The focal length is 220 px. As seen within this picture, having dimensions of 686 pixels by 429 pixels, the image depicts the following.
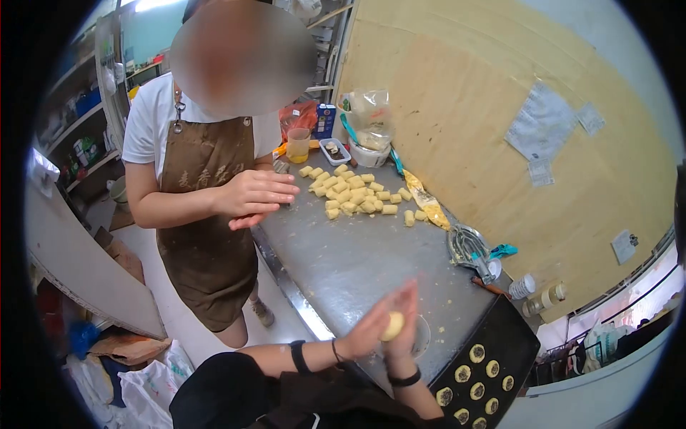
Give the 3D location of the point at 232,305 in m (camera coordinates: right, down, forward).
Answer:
(-0.443, 0.320, 0.639)

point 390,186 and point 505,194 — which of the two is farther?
point 390,186

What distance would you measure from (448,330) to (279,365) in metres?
0.61

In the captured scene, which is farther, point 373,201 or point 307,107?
point 307,107

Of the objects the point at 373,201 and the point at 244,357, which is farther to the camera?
the point at 373,201

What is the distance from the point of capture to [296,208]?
855 millimetres

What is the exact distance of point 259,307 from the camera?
1.24 m

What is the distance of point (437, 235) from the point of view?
93.6 centimetres

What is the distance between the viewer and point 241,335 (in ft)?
2.17

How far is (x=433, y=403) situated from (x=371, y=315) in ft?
0.78

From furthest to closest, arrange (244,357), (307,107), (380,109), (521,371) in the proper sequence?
(307,107)
(380,109)
(521,371)
(244,357)

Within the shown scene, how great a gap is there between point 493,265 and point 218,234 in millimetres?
1070

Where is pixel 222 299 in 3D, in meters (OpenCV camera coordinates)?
(-0.449, 0.280, 0.590)

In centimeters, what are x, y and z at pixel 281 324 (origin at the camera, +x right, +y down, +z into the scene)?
(-51.7, 73.8, 128.5)

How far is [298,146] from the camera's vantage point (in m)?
0.95

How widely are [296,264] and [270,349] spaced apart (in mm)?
390

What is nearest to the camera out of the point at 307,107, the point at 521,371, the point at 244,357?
the point at 244,357

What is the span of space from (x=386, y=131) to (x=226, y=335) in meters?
1.14

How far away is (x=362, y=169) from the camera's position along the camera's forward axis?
1.12m

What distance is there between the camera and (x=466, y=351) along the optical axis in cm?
61.0

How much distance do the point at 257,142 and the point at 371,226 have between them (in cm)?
54.8

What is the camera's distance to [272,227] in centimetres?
77.3

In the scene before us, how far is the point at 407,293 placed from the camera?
366mm
